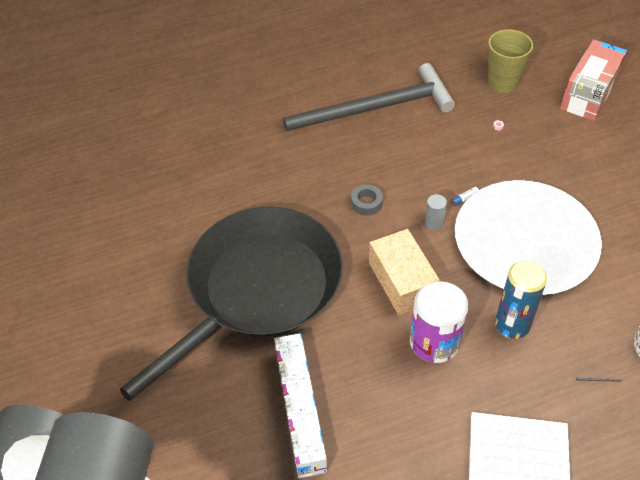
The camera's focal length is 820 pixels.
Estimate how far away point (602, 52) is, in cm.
149.6
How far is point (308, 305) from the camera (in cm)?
125.9
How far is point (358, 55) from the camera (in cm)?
161.5
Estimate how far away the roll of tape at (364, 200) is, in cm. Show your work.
Physical size ≈ 5.2 cm
Endpoints: (351, 200), (382, 200)
Apparent size = 382 - 351 = 31 px
Depth = focal length × physical size / apparent size = 820 × 5.2 / 31 = 137.5 cm
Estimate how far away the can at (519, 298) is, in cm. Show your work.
Physical size ≈ 5.2 cm
Endpoints: (502, 293), (538, 305)
Apparent size = √((538 - 502)² + (305 - 293)²) = 38 px
Depth = focal length × physical size / apparent size = 820 × 5.2 / 38 = 112.2 cm
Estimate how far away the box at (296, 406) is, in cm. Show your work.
Physical size ≈ 3.8 cm
Endpoints: (286, 408), (314, 403)
Apparent size = √((314 - 286)² + (408 - 403)²) = 28 px
Depth = focal length × physical size / apparent size = 820 × 3.8 / 28 = 111.3 cm
